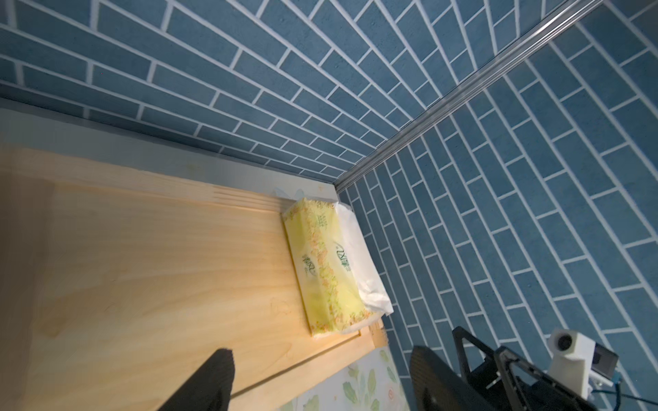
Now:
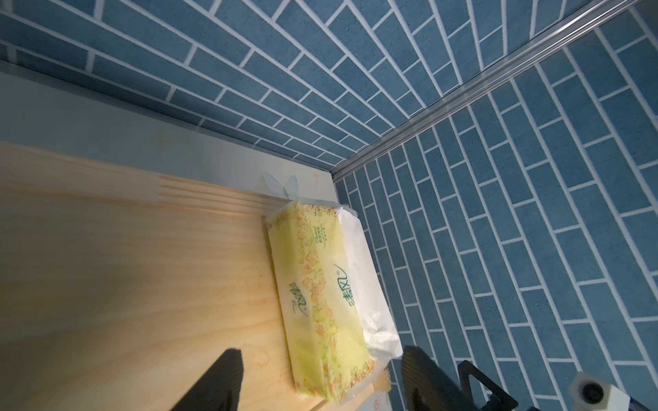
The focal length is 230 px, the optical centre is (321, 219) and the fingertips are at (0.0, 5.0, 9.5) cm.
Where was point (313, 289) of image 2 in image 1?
[318, 256]
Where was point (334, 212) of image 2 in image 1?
[332, 205]
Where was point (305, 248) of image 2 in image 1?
[312, 228]
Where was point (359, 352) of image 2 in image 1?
[356, 303]
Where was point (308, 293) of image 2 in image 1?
[315, 259]
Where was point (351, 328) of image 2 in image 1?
[348, 285]
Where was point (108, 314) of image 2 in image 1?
[178, 268]
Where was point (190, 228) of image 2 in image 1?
[232, 219]
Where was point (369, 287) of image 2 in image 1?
[363, 261]
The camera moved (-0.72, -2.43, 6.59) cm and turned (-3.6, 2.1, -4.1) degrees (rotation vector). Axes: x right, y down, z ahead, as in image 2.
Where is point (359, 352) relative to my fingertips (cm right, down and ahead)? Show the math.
In image 1: (356, 303)
Lens distortion: small
With the camera's turn undone = (356, 303) rotated by (3.6, -2.1, 4.1) degrees = (341, 289)
Parallax in y = 289 - 352 = -63 px
Pixels from centre = 289 - 219 = 70 px
Depth = (focal length * move down - pixels from centre * move ahead) / parallax = (230 * (-2.43) - 70 * 6.59) / (-63) = (-558.9 - 461.3) / (-63) = -1020.2 / (-63) = 16.2 cm
Right of the camera ~ 2.6 cm
Down from the camera ~ 8.7 cm
Offset = (right, down, depth) - fingertips = (2.6, 8.7, 16.2) - (0.0, 5.0, 9.5) = (2.6, 3.7, 6.7) cm
Would the fingertips close on that exact spot? no
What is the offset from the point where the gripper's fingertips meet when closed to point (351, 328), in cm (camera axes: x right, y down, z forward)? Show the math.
In image 1: (348, 285)
Lens distortion: small
With the camera's turn undone = (348, 285) rotated by (3.6, -2.1, 4.1) degrees = (335, 271)
Parallax in y = 271 - 328 = -57 px
Pixels from centre = 271 - 219 = 52 px
Depth = (focal length * move down - pixels from centre * move ahead) / parallax = (230 * (-2.43) - 52 * 6.59) / (-57) = (-558.9 - 342.68) / (-57) = -901.58 / (-57) = 15.8 cm
Right of the camera ~ 2.0 cm
Down from the camera ~ 6.9 cm
Offset = (right, down, depth) - fingertips = (2.0, 6.9, 15.8) - (0.0, 5.0, 9.5) = (2.0, 1.9, 6.3) cm
Would the fingertips close on that exact spot? no
